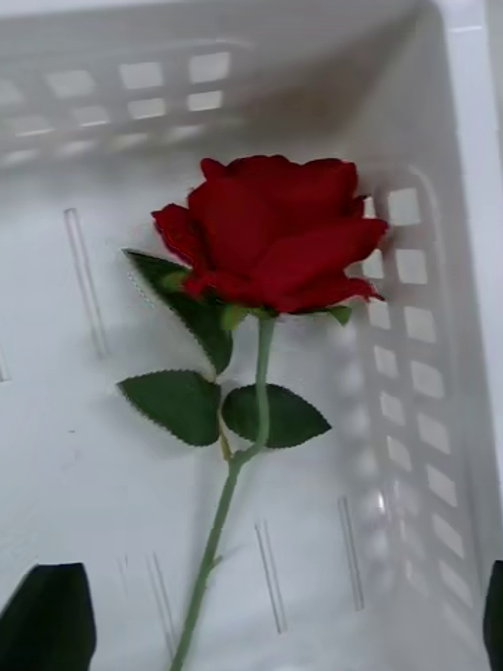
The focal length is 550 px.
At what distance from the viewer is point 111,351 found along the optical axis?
0.268 metres

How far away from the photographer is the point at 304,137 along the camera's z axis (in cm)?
26.3

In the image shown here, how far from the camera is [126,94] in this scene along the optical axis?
8.20 inches

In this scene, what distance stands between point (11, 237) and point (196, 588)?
202 mm

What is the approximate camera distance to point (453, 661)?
0.888 feet

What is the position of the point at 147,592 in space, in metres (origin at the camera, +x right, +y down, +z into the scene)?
(-0.055, 0.135, 0.295)

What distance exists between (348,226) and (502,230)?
5.5 cm

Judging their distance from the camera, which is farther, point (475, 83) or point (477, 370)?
point (477, 370)

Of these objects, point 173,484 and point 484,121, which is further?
point 173,484

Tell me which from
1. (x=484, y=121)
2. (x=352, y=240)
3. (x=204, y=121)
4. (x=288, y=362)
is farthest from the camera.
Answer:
(x=288, y=362)

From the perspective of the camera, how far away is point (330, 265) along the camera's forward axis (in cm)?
20.7

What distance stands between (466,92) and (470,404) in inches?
4.41

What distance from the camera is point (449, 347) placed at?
0.688 feet

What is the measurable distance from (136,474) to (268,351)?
9.2 cm

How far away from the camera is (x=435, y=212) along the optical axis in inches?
7.78

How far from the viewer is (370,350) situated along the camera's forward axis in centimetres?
28.1

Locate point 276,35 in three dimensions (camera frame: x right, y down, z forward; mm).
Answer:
(8, -101, 177)

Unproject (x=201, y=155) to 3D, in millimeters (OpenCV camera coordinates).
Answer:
(-24, -87, 260)

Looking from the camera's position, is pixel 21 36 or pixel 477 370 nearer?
pixel 21 36

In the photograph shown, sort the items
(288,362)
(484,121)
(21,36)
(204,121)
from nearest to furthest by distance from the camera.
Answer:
(21,36), (484,121), (204,121), (288,362)

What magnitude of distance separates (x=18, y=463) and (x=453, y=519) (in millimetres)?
206

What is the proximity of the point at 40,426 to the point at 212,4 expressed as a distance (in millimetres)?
204

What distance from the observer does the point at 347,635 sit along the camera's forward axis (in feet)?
1.049
